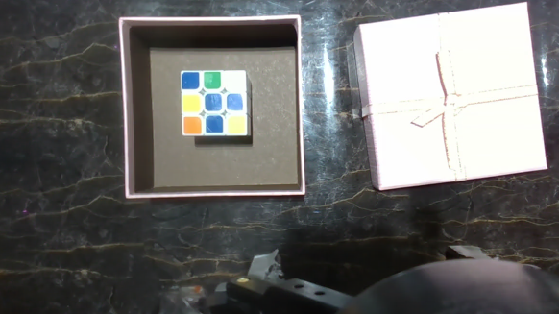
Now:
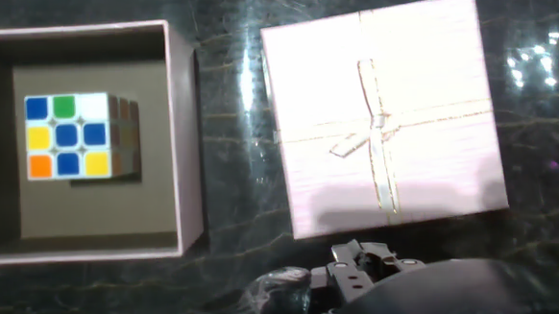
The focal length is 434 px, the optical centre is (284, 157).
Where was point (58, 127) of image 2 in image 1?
[206, 95]
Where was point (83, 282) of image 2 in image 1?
[202, 224]
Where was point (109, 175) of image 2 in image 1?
[246, 134]
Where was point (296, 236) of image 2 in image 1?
[381, 188]
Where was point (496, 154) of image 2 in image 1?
[539, 129]
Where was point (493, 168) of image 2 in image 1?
[538, 140]
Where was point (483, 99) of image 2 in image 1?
[532, 85]
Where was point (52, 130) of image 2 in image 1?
[202, 97]
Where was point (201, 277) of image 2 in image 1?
[297, 222]
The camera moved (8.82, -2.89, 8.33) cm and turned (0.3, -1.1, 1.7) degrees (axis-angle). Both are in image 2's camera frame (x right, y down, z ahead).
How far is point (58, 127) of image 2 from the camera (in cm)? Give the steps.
Match in image 1: (206, 95)
Lens distortion: small
Corrected for the turn = (206, 95) rotated by (-0.3, 1.1, -1.7) degrees = (213, 100)
Parallax in x = 213 − 58 = 155 px
Pixels from centre = 213 − 284 = -71 px
Depth = (focal length × move right − pixels from centre × move ahead) / parallax = (434 × 8.82 − (-71) × 8.33) / 155 = (3827.88 − (-591.43)) / 155 = 4419.31 / 155 = 28.5 cm
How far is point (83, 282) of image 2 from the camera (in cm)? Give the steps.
Match in image 1: (202, 224)
Lens distortion: small
Corrected for the turn = (202, 224) rotated by (-0.3, 1.1, -1.7) degrees = (213, 228)
Parallax in x = 213 − 83 = 130 px
Pixels from centre = 213 − 284 = -71 px
Depth = (focal length × move right − pixels from centre × move ahead) / parallax = (434 × 8.82 − (-71) × 8.33) / 130 = (3827.88 − (-591.43)) / 130 = 4419.31 / 130 = 34.0 cm
